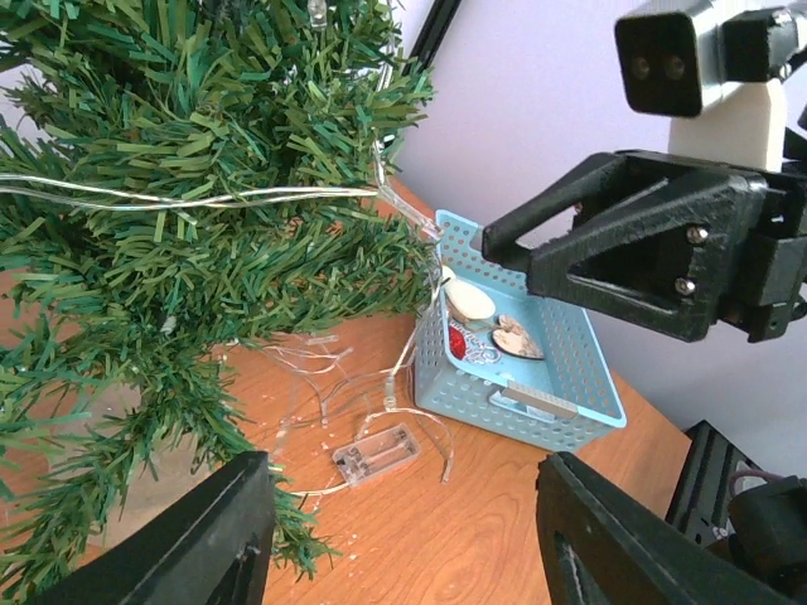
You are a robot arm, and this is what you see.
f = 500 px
### How far off are the gripper fingertips from the light blue basket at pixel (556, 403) in cm? Use a full sentence.
Distance from the claw tips to the light blue basket is estimated at 40.1 cm.

